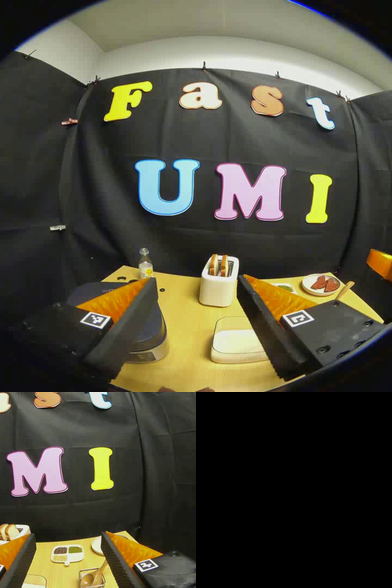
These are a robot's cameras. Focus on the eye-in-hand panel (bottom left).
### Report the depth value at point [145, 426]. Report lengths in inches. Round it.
38

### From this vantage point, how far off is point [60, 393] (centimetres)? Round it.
71

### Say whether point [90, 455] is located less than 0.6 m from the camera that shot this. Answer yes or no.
No

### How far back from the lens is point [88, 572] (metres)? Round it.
0.46

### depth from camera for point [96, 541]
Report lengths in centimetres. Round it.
70

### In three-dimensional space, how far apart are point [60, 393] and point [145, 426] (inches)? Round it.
30

